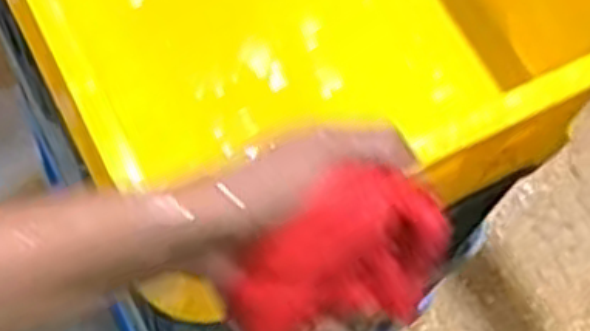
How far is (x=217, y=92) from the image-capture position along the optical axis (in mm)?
805

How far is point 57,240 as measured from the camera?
430 millimetres

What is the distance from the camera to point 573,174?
63.13 inches

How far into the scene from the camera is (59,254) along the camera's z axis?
43.1cm

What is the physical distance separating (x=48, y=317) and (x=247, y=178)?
0.337ft

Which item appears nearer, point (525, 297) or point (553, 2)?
point (553, 2)

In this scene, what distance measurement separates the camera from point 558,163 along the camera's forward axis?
62.91 inches

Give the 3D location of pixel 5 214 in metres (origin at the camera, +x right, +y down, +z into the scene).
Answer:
(-0.118, 0.020, 0.426)

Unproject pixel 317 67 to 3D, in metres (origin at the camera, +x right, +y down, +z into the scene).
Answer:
(0.018, -0.078, 0.829)

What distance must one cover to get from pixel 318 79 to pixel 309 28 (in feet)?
0.147

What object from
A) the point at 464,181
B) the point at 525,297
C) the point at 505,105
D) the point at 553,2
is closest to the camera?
the point at 505,105

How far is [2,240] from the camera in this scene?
421mm

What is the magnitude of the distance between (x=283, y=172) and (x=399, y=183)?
5.3cm

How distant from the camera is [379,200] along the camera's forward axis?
458 millimetres

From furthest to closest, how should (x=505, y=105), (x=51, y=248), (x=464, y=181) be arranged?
(x=464, y=181)
(x=505, y=105)
(x=51, y=248)

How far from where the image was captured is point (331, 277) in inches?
18.36

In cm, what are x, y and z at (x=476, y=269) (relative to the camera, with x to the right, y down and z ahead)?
(26.6, 15.3, 154.0)

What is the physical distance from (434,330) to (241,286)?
1.066m

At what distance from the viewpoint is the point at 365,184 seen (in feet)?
1.494

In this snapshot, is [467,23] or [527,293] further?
[527,293]

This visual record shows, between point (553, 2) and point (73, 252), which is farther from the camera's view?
point (553, 2)

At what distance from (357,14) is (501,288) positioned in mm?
784
